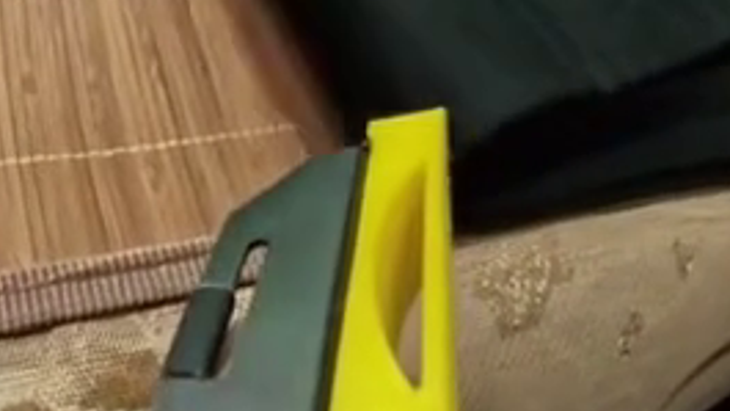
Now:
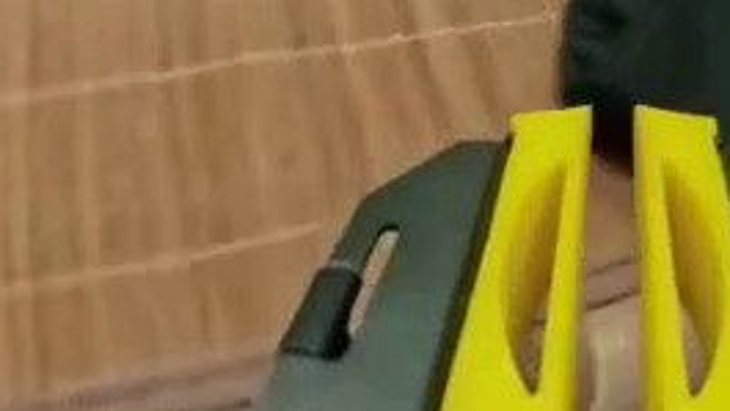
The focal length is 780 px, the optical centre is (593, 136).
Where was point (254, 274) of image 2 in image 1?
out of view
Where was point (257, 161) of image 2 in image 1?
out of view
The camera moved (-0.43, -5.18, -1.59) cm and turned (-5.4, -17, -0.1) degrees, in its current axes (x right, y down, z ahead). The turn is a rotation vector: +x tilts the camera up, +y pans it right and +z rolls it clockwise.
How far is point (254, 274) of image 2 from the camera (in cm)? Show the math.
Match in image 1: out of view, so can't triangulate
Estimated depth: about 27.1 cm
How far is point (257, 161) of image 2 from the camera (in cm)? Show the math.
Match in image 1: out of view, so can't triangulate
Estimated depth: about 29.6 cm
